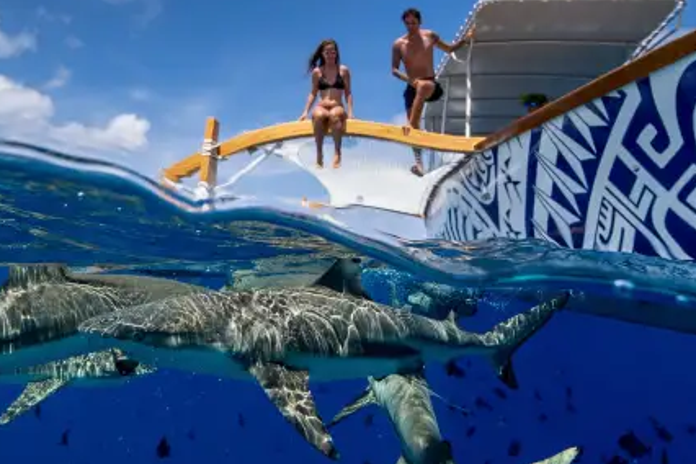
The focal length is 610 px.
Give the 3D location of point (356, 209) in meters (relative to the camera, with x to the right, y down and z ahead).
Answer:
(0.14, -0.43, 10.25)

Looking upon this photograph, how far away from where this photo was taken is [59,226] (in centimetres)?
958

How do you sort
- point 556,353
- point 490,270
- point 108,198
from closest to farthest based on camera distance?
1. point 108,198
2. point 490,270
3. point 556,353

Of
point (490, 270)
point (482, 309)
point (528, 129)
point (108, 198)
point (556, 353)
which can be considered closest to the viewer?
point (528, 129)

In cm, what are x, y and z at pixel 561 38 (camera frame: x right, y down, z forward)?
(436, -401, 1211)

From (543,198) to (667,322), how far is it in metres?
4.87

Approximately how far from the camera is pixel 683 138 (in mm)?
4873

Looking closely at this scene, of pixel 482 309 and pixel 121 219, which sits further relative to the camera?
pixel 482 309

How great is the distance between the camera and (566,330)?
16.9 m

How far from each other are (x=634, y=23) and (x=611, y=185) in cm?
768

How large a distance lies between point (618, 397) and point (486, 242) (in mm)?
27072

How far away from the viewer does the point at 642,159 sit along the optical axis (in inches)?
207

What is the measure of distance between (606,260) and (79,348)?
241 inches

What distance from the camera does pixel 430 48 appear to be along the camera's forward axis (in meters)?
10.8

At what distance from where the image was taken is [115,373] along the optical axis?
8.82m

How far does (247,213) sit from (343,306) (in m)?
2.73

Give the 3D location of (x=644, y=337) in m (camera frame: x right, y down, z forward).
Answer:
(8.02, 2.69, 17.48)

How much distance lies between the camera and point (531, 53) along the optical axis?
41.2ft

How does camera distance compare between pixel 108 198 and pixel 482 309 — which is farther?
pixel 482 309

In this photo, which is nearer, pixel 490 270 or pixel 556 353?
pixel 490 270

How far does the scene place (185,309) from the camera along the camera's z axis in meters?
6.35

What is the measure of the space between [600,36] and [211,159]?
830 centimetres

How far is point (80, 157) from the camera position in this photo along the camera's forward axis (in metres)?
7.20
